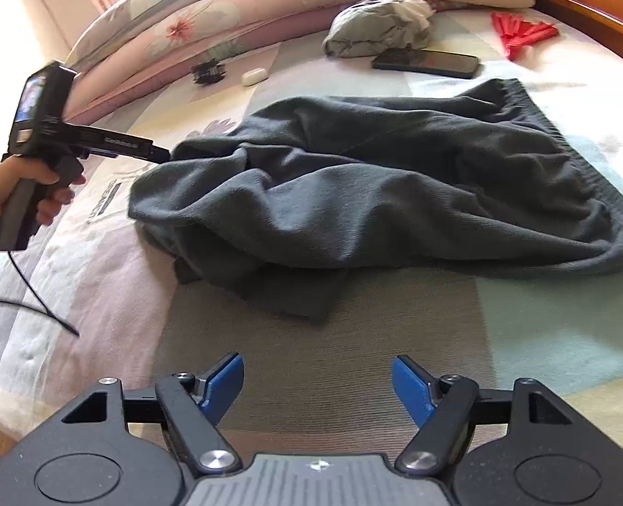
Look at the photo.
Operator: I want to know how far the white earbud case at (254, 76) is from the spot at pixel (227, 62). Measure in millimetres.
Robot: Around 299 mm
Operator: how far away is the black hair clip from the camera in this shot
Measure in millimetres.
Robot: Around 675 mm
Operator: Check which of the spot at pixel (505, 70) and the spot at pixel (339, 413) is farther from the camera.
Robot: The spot at pixel (505, 70)
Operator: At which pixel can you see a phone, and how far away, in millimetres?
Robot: (428, 64), 433 mm
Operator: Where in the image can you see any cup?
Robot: I can't find the cup in this picture.
